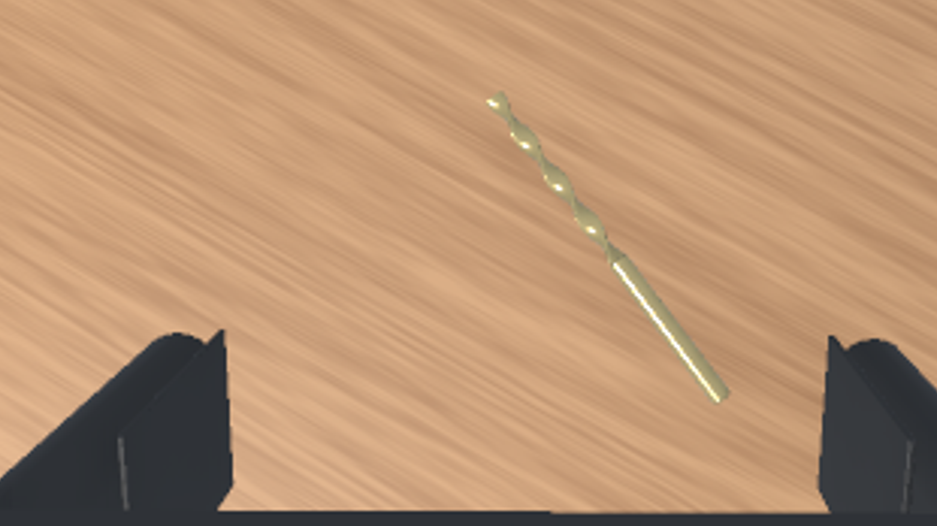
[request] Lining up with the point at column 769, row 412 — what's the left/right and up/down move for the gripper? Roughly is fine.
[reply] Go 3 cm right and 1 cm down.
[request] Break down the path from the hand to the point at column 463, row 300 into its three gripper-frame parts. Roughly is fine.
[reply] Shift 1 cm left, 1 cm up and 2 cm forward.
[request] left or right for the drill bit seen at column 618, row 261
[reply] Should be right.
